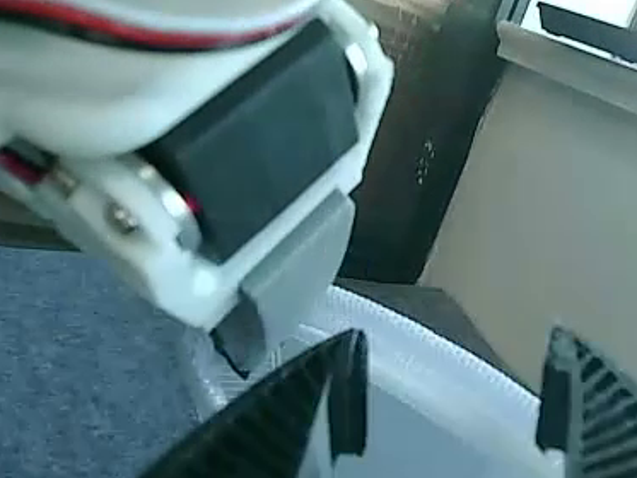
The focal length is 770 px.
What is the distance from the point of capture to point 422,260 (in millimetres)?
711

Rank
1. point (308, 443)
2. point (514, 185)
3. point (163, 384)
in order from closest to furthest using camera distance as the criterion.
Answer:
point (308, 443)
point (163, 384)
point (514, 185)

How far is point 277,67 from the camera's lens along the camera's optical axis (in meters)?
0.139

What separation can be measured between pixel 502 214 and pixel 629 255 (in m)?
0.132

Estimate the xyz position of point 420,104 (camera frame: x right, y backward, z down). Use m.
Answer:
(0.087, -0.652, -0.115)

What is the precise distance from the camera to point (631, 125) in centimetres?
51.4

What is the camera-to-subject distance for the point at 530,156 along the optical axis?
600 mm

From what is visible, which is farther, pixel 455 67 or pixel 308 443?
pixel 455 67

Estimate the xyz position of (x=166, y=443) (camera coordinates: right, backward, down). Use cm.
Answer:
(-8.0, -43.6, 10.9)

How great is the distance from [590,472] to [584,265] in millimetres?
489

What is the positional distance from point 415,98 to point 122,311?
290 millimetres

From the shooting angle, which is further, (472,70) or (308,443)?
(472,70)

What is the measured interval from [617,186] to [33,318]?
0.396 meters

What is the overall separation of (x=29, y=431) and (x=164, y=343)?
0.423 feet

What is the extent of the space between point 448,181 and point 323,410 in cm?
57.7

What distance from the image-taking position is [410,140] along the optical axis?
663mm

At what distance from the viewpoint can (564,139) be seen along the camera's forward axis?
570mm

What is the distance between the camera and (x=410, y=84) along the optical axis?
64.7cm

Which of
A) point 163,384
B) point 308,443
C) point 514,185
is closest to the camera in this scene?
point 308,443

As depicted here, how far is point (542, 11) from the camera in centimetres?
53.6

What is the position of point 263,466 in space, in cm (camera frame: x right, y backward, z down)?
(-0.7, -9.9, 2.8)

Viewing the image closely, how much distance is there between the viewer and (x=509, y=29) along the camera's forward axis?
1.930 ft

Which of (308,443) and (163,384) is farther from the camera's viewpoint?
(163,384)
